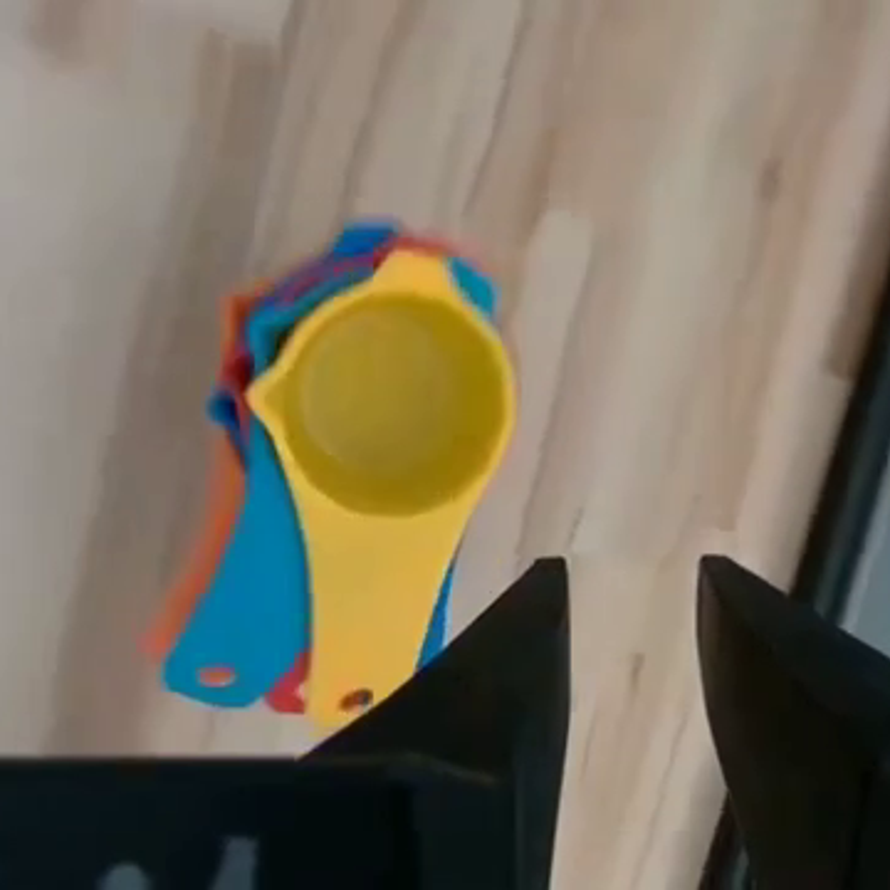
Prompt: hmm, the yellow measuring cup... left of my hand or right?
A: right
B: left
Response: B

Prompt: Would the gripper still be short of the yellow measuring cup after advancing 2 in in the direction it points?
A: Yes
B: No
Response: A

